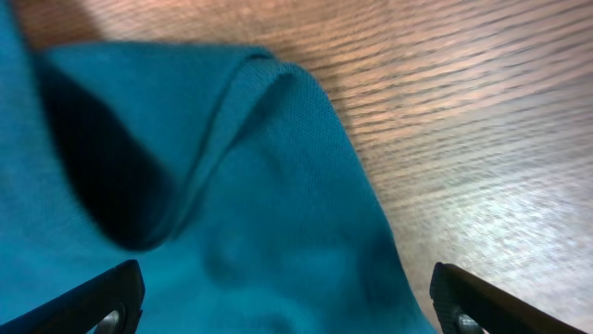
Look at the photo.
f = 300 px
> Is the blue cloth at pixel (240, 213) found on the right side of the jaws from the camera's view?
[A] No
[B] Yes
[A]
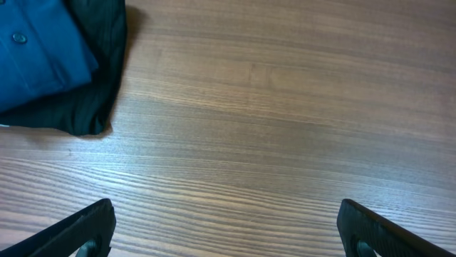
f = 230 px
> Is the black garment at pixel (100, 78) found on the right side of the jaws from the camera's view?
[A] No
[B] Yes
[A]
